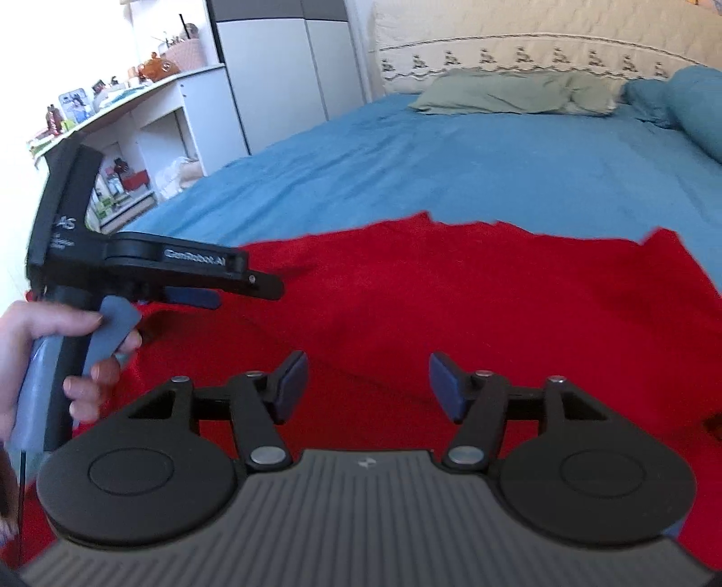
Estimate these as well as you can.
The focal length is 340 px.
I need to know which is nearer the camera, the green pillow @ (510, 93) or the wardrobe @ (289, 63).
The green pillow

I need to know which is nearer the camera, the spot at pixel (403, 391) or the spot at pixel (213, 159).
The spot at pixel (403, 391)

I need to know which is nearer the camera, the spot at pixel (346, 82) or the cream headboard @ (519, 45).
The cream headboard @ (519, 45)

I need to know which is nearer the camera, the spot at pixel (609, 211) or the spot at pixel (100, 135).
The spot at pixel (609, 211)

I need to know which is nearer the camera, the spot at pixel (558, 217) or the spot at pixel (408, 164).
The spot at pixel (558, 217)

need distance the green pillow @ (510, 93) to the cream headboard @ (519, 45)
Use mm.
Approximately 402 millimetres

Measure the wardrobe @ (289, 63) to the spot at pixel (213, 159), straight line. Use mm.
Approximately 564 millimetres

